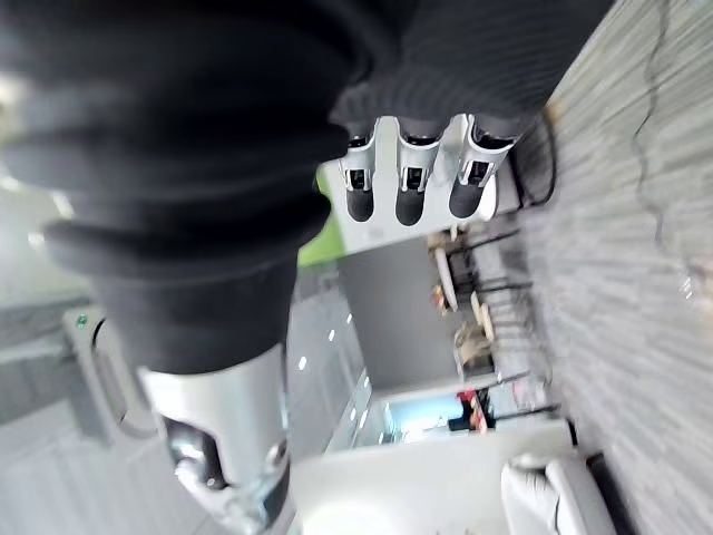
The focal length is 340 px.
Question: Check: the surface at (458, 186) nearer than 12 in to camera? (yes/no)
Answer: Yes

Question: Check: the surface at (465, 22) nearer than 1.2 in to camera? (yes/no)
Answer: No

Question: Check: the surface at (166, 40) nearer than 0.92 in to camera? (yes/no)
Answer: No

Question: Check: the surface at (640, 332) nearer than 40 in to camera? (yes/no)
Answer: No

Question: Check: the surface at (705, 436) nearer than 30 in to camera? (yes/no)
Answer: No

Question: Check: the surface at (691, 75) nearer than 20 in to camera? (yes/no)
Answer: No

